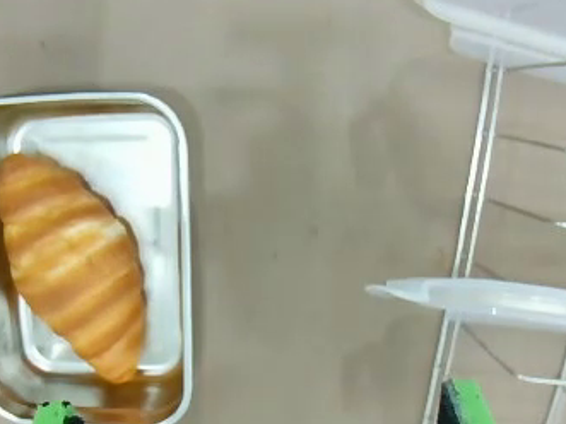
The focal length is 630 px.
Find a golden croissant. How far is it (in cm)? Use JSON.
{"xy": [72, 253], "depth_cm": 32.7}
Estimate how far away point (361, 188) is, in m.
0.36
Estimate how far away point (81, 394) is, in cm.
37.9
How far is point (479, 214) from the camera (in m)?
0.35
